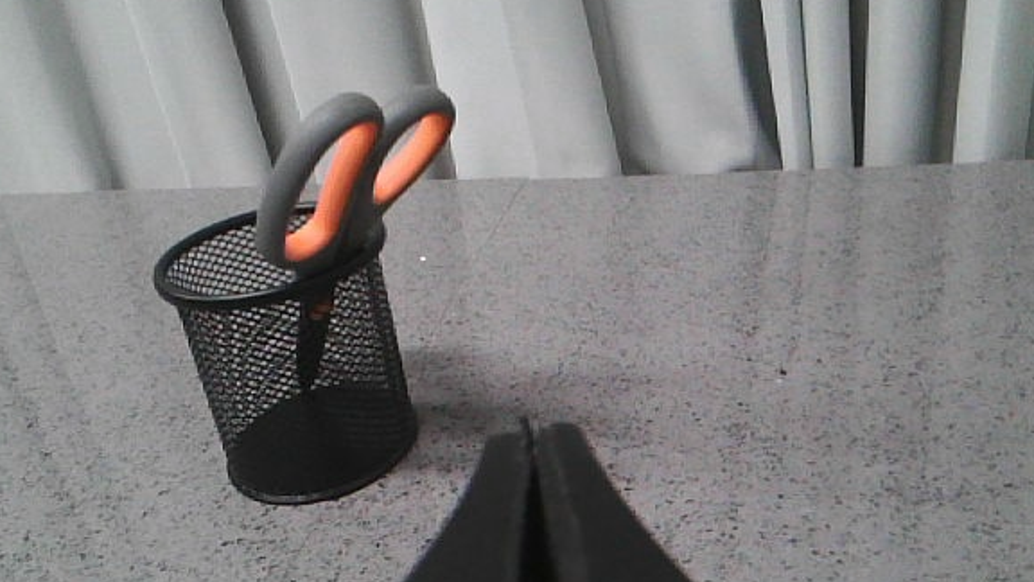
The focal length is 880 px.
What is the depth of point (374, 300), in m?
0.343
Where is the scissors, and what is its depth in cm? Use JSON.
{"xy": [363, 184], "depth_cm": 29.2}
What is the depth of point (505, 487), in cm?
9.4
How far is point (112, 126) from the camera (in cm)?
76.4
